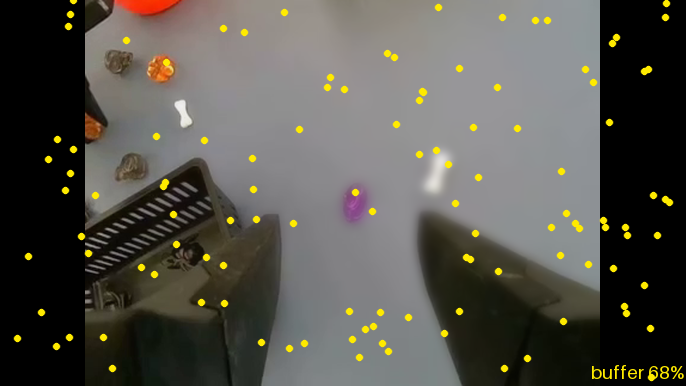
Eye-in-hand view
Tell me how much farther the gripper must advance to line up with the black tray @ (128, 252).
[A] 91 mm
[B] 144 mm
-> [B]
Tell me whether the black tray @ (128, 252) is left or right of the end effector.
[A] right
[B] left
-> [B]
